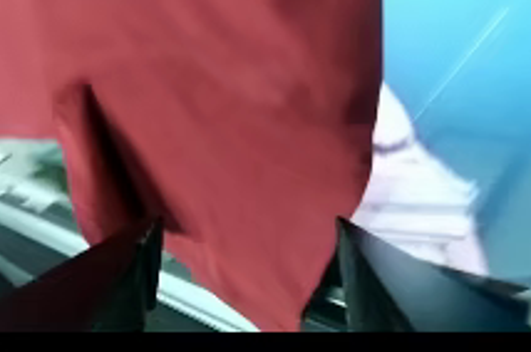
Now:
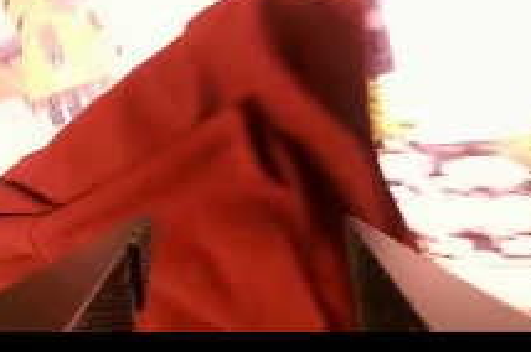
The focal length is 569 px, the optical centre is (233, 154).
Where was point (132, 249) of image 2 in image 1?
on the gripper
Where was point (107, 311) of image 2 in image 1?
on the gripper
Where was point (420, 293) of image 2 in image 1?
on the gripper
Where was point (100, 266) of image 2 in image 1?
on the gripper
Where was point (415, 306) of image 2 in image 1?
on the gripper
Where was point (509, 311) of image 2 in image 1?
on the gripper
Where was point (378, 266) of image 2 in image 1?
on the gripper
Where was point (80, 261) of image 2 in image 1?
on the gripper
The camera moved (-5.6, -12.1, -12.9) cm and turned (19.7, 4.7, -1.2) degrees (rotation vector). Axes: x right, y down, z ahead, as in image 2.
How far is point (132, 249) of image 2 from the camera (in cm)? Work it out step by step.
Match in image 1: it moves with the camera, so can't triangulate
Depth ≈ 14.5 cm
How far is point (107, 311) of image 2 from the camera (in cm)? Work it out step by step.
Match in image 1: it moves with the camera, so can't triangulate
Depth ≈ 13.0 cm
